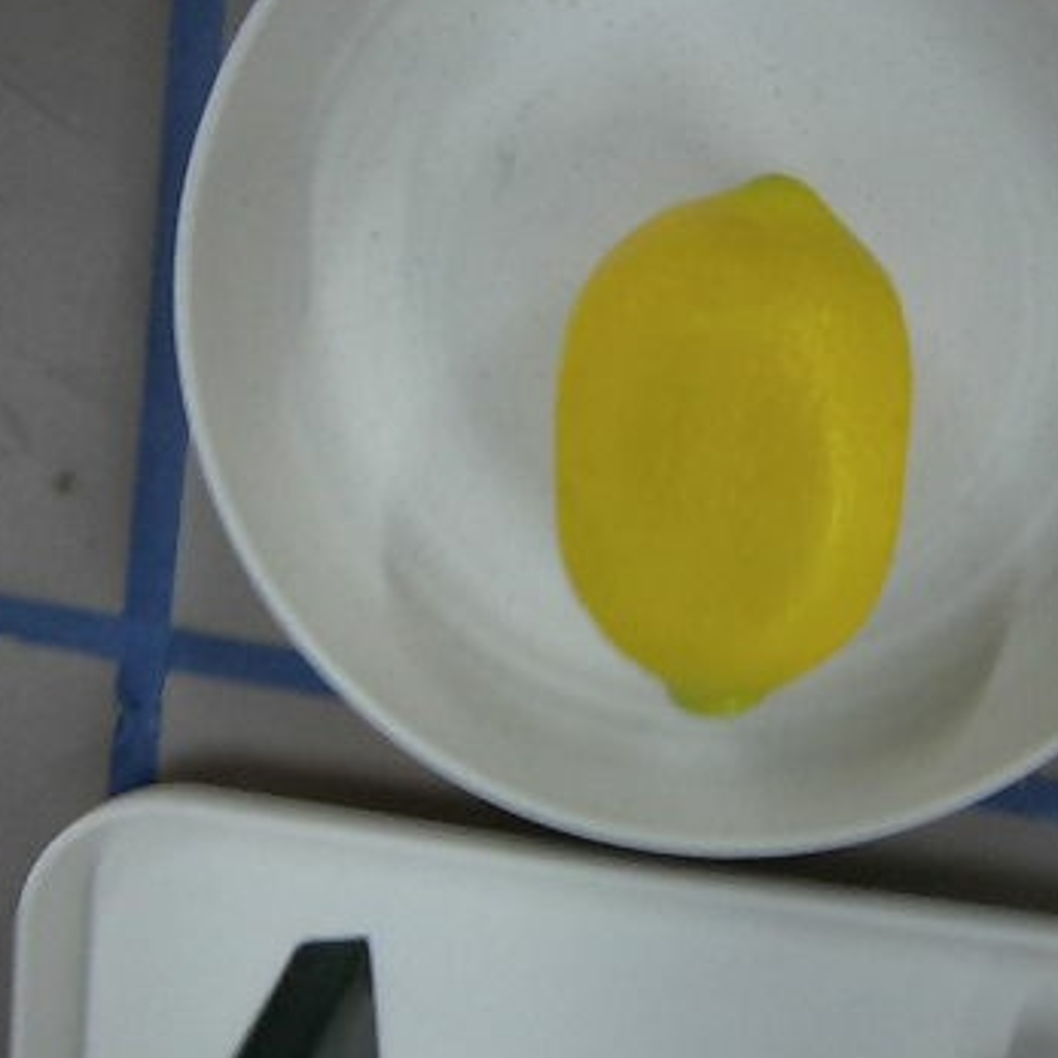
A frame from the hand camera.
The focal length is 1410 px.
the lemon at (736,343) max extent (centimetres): 8.7
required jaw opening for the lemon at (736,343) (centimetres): 5.7
